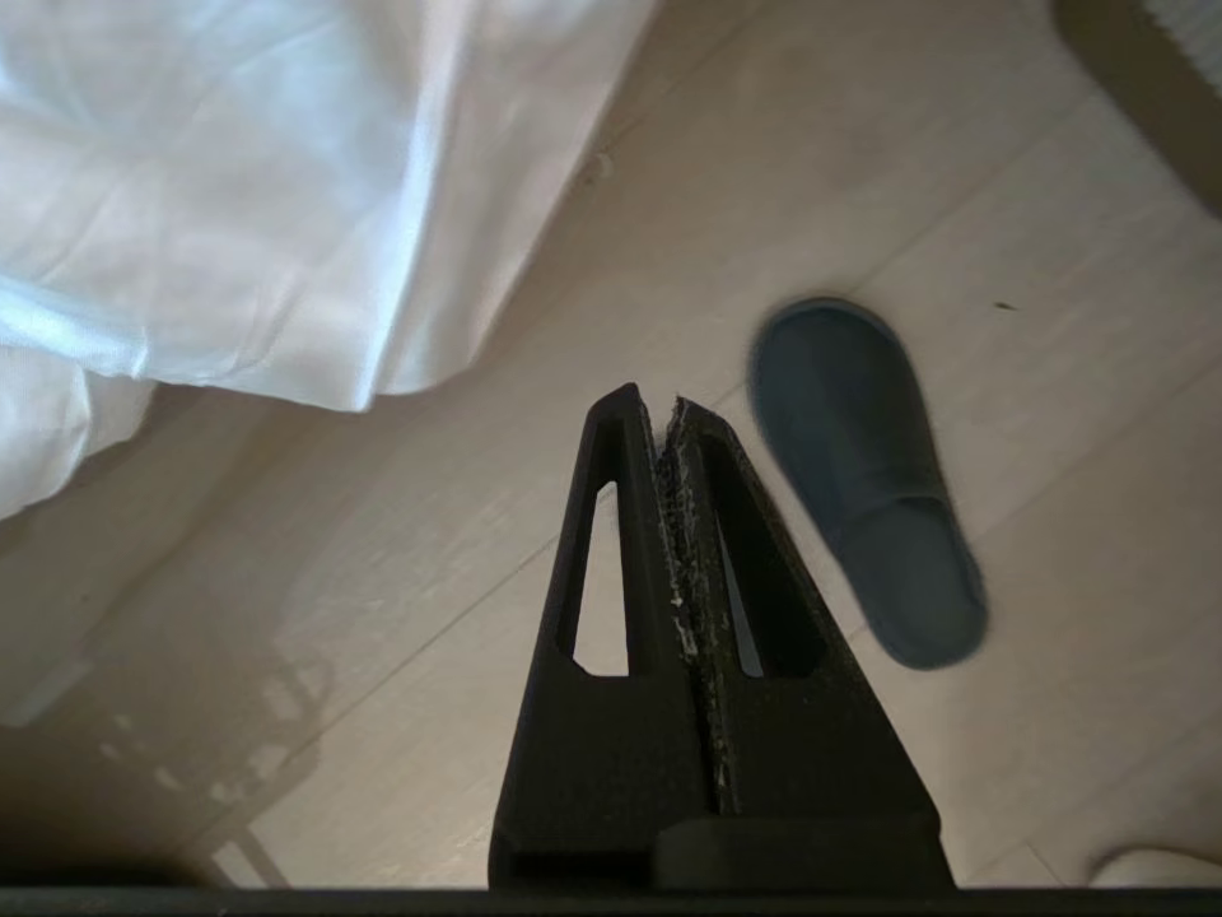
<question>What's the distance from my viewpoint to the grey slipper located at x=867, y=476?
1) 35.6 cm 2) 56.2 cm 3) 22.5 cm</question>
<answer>2</answer>
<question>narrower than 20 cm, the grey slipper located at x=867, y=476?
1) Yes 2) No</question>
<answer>1</answer>
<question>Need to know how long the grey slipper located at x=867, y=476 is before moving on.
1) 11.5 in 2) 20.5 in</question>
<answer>1</answer>
